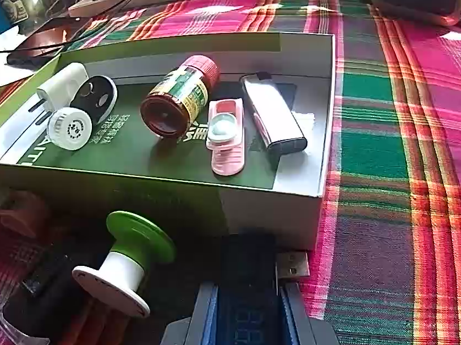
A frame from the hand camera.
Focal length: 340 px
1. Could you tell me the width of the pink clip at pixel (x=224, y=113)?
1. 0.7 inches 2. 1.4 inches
1
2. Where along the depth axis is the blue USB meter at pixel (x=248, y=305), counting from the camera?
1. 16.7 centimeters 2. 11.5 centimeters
2
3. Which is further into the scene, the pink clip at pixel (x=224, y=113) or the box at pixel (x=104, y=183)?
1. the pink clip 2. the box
1
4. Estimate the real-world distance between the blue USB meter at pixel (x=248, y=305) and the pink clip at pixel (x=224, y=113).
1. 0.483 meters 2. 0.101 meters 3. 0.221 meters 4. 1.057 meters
2
